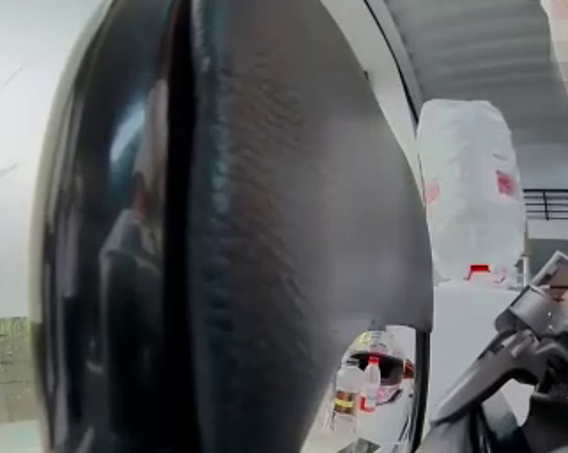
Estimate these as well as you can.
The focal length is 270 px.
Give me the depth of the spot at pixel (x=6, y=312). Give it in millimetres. about 233 mm
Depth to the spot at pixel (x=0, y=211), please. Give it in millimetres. about 258 mm
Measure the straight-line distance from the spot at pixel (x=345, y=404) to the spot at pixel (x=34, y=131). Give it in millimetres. about 998 mm
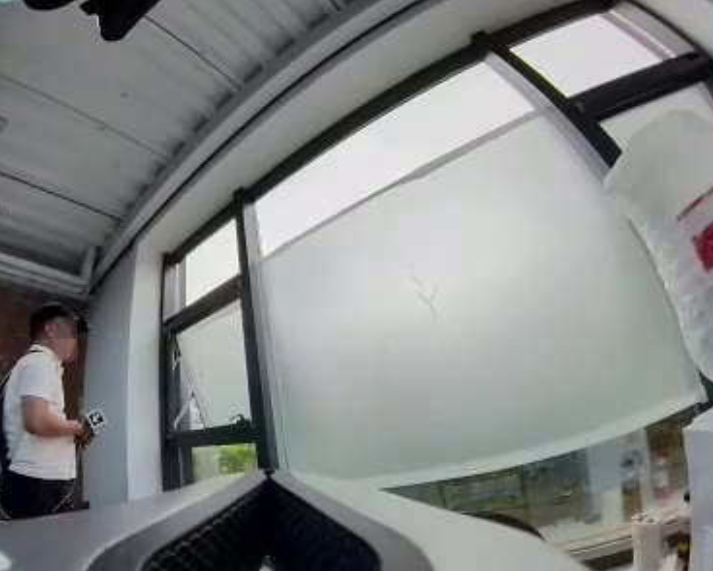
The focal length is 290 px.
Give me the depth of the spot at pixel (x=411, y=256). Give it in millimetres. about 1208 mm
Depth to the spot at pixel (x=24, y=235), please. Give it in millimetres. about 1460 mm
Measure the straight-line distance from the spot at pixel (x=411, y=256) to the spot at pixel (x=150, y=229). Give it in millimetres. about 1793 mm
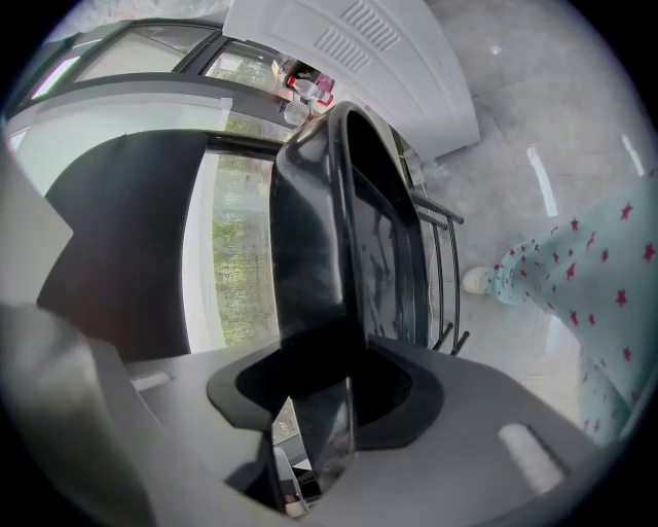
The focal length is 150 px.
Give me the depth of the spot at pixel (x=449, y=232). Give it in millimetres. about 538 mm
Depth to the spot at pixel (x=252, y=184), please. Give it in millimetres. about 587 mm
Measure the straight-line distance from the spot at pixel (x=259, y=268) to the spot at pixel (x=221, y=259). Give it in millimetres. about 143 mm
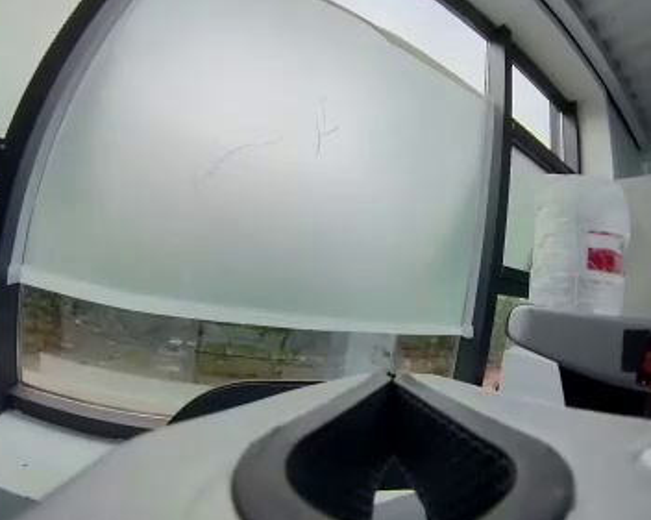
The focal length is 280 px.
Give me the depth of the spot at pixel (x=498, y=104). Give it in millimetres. about 1058 mm
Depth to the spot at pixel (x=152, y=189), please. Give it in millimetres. about 724 mm
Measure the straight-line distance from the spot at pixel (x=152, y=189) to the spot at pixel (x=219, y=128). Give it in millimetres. about 252 mm
